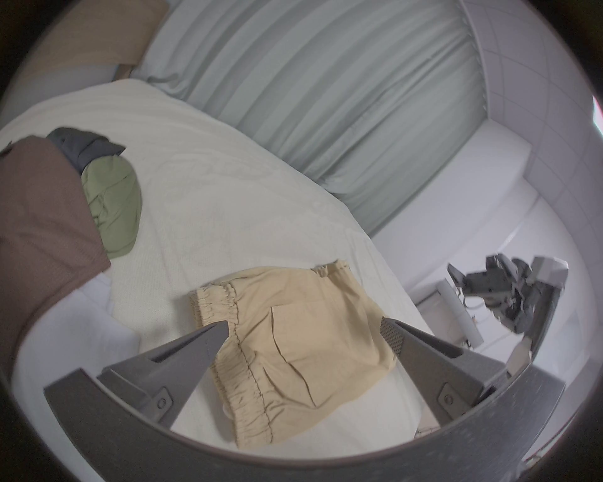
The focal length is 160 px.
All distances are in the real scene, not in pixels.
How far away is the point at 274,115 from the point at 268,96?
125 millimetres

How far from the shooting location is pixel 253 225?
0.33 m

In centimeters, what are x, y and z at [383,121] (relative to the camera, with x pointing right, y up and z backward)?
(66.9, 97.3, -104.5)

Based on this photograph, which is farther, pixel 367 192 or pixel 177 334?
pixel 367 192

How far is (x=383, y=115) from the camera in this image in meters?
0.98

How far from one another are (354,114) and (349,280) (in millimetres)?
1260

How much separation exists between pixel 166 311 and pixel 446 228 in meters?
2.38

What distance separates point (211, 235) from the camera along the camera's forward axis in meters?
0.23

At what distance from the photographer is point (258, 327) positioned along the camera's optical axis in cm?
15.3

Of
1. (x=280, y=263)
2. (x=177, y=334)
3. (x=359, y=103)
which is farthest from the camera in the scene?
(x=359, y=103)

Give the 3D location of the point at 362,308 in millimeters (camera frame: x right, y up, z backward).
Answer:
(128, -139, -313)

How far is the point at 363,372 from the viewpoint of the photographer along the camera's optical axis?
0.20m

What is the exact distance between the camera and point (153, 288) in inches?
5.14

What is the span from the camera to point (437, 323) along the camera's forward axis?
70.27 inches

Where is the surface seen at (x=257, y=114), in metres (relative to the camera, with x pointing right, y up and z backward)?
(-0.275, 0.794, -0.837)

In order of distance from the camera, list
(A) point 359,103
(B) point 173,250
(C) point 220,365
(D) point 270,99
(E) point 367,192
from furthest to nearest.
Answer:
(E) point 367,192, (A) point 359,103, (D) point 270,99, (B) point 173,250, (C) point 220,365

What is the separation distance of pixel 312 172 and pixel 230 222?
114.5cm

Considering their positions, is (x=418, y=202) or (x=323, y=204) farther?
(x=418, y=202)

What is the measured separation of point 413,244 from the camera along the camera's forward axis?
1798 mm

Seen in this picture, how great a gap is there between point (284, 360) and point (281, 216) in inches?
13.96

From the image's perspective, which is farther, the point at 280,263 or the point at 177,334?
the point at 280,263

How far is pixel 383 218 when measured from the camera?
197.0cm

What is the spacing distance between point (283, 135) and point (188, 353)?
1.22 m
